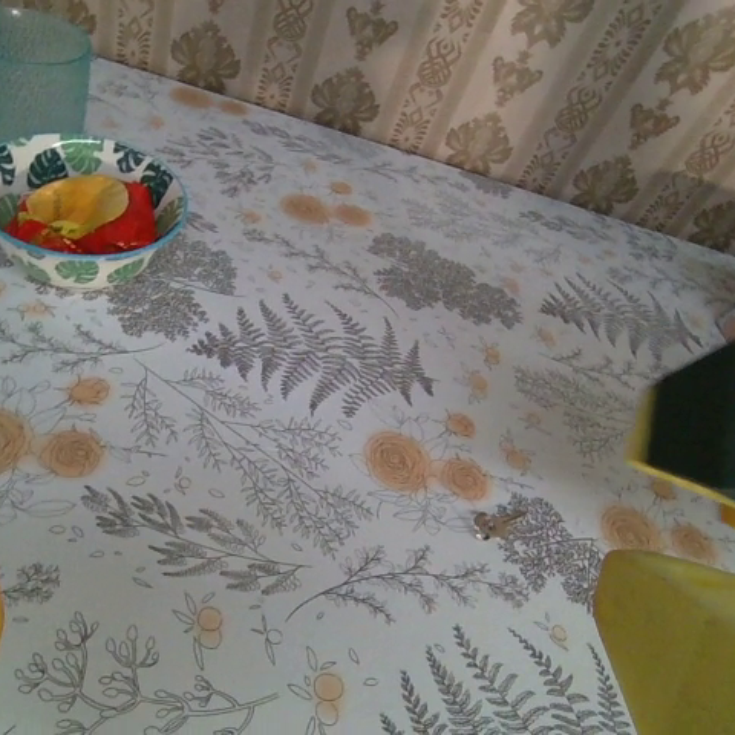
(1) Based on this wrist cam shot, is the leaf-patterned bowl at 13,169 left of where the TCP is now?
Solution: Yes.
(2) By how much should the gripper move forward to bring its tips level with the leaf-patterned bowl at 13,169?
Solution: Approx. 0.306 m.
